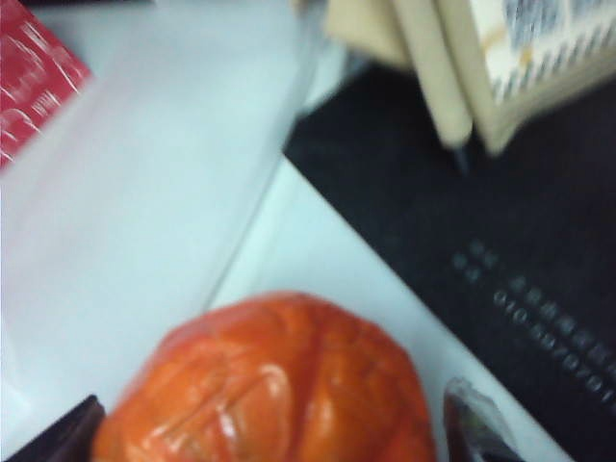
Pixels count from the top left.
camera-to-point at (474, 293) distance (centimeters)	14
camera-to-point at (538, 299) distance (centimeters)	14
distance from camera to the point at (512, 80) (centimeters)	15
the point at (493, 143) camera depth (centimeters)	16
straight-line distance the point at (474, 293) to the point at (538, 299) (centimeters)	2
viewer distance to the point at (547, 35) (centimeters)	14
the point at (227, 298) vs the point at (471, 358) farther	point at (227, 298)
